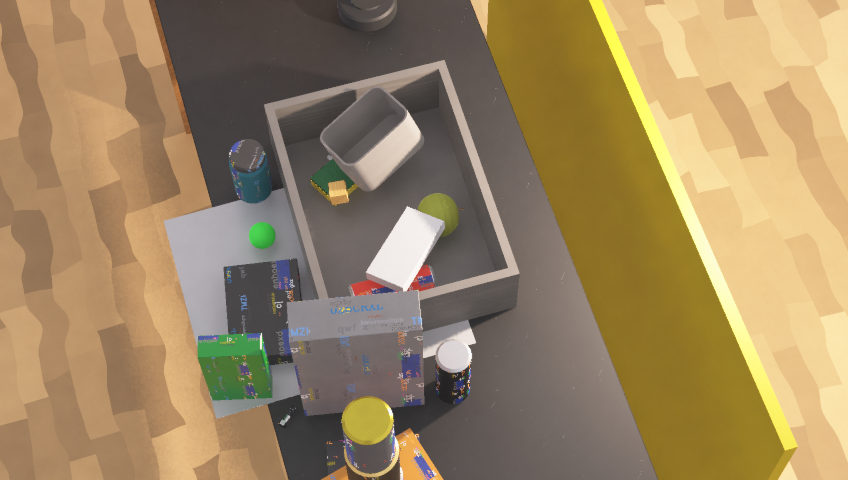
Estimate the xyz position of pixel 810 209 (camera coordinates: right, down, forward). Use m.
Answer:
(0.826, -0.065, 3.346)

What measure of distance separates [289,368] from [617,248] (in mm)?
745

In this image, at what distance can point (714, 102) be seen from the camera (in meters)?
3.47

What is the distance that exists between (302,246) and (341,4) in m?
0.48

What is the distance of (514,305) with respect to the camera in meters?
2.45

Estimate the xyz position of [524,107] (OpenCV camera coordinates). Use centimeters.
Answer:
(21.3, -28.1, 332.0)

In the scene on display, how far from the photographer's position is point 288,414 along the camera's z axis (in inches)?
93.45

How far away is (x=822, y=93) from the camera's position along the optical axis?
3479 millimetres

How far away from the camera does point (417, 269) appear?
94.87 inches

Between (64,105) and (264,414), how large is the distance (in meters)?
0.88

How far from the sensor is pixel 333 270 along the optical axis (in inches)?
98.01

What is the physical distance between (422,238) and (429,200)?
76 mm

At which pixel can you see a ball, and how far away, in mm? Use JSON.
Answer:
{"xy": [262, 235], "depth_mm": 2477}

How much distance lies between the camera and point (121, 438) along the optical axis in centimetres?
312.6

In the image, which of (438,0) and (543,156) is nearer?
(438,0)

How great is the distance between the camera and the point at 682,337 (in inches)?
102.61

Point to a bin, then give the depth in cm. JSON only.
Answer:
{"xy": [372, 138], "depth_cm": 254.4}

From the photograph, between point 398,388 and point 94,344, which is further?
point 94,344

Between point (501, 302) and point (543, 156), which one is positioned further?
point (543, 156)
